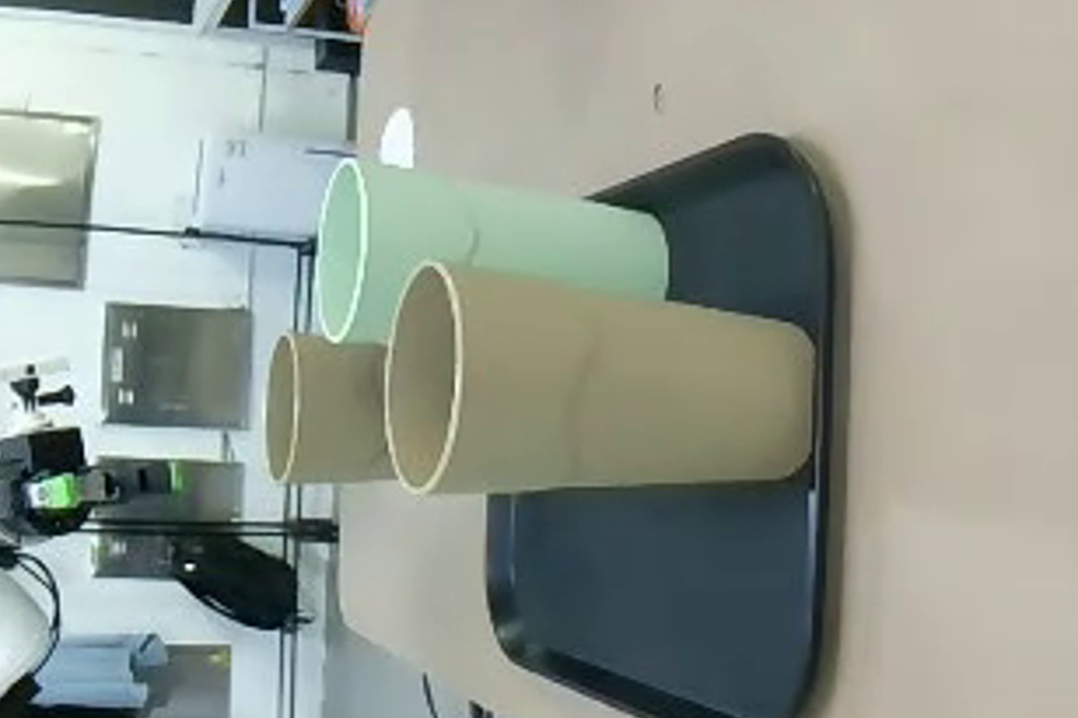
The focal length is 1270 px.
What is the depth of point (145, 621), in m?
4.19
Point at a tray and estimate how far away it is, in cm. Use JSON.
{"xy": [677, 604], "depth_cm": 59.4}
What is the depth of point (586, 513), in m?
0.69
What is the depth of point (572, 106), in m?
0.73
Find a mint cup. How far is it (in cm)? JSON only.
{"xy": [390, 225], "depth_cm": 54.4}
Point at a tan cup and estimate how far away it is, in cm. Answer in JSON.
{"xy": [530, 383], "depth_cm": 43.2}
